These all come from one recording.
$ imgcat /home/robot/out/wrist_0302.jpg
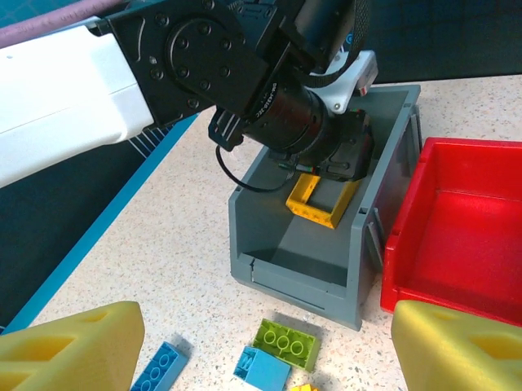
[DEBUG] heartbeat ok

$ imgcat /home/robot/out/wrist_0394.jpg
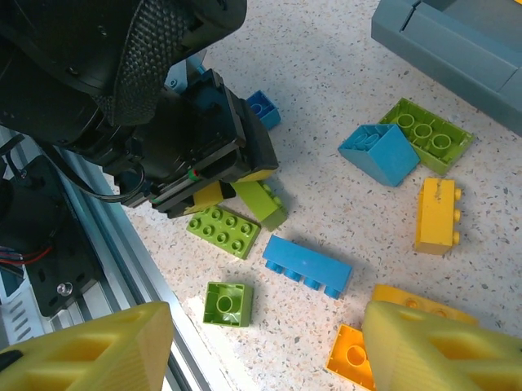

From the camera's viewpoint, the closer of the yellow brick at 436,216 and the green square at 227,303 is the yellow brick.
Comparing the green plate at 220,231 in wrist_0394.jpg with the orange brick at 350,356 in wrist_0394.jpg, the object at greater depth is the green plate.
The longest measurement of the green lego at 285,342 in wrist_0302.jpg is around 0.066m.
